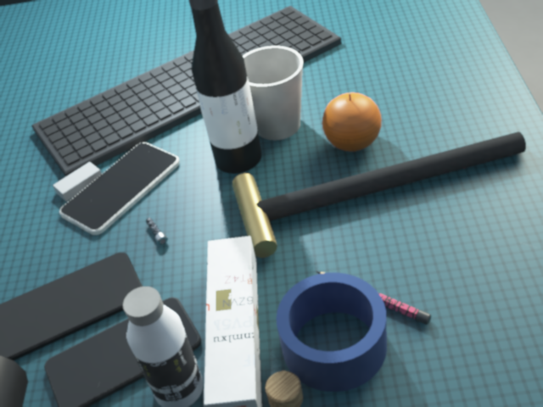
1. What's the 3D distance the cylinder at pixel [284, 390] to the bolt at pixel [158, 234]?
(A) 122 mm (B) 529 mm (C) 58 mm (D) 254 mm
(D)
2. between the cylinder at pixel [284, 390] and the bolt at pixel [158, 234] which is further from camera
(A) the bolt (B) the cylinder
(A)
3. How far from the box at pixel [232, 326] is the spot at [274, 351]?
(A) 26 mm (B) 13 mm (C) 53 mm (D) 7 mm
(C)
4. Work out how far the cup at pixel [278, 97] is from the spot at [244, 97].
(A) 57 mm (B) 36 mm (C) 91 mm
(A)
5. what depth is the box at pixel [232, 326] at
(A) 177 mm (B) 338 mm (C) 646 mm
(C)
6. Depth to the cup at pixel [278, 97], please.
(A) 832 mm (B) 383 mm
(A)
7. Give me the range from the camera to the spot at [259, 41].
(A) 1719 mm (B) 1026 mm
(B)
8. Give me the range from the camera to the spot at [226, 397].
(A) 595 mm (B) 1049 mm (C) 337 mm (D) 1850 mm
(A)
